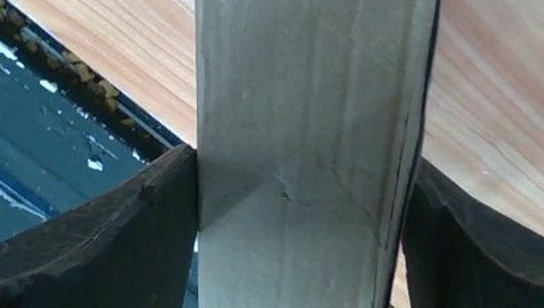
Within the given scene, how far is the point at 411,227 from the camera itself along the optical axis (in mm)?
119

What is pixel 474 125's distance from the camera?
22.9 centimetres

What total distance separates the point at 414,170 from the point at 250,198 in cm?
3.8

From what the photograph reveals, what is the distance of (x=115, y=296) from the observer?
0.094 m

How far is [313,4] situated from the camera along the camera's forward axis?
0.110 m

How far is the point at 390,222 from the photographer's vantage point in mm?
134

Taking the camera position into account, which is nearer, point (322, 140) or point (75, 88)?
point (322, 140)

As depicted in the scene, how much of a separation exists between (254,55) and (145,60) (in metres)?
0.134

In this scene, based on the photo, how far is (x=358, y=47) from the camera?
11.3cm

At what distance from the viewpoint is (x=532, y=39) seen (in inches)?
8.05

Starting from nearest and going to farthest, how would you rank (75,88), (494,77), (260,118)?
(260,118) → (494,77) → (75,88)

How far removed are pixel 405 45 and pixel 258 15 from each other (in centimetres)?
3.0

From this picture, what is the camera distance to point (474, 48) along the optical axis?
0.692 feet

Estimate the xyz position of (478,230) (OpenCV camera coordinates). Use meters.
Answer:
(0.032, 0.012, 0.088)

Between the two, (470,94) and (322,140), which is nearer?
(322,140)

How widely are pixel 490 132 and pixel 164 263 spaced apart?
0.525ft

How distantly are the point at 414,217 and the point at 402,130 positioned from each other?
1.9 cm

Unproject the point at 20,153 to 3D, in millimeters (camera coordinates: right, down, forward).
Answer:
(-117, -1, 279)

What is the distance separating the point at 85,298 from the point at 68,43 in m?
0.182

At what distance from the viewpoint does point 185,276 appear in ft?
0.450

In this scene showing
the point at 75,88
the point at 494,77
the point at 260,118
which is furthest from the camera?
the point at 75,88

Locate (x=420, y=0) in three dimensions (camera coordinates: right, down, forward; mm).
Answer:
(29, -30, 107)

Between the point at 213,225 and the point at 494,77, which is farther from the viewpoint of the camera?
the point at 494,77
